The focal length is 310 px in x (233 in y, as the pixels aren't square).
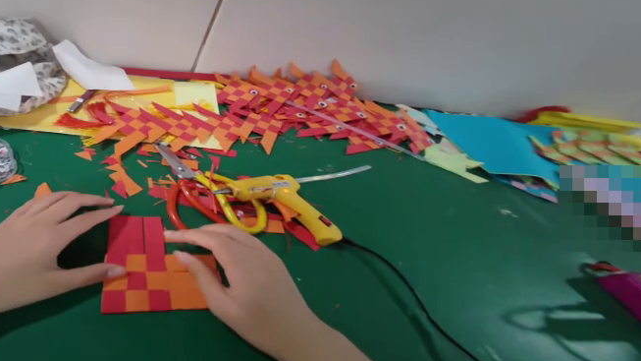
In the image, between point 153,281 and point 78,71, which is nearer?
point 153,281

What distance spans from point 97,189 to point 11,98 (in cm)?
19.4

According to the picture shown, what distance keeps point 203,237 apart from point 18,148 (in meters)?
0.270

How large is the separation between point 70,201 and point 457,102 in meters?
0.860

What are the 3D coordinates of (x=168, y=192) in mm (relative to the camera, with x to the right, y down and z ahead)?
(-157, 27, 332)

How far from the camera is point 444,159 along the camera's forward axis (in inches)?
27.21

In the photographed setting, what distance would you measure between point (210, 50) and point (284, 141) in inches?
9.87

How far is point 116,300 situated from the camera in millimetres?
241

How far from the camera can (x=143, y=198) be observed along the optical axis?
12.40 inches

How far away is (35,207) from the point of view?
0.208m

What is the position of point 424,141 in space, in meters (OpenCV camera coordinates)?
(0.172, -0.098, 0.703)

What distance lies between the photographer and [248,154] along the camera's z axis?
454 mm

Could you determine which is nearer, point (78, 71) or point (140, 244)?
point (140, 244)

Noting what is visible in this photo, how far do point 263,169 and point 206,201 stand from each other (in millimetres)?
123

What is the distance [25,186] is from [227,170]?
25.0cm

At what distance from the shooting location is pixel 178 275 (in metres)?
0.285

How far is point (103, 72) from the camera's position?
15.63 inches

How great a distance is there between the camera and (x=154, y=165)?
1.147 feet

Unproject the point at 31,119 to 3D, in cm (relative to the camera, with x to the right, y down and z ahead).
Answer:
(-35.7, -9.2, 28.9)

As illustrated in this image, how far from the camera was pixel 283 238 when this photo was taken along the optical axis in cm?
38.4
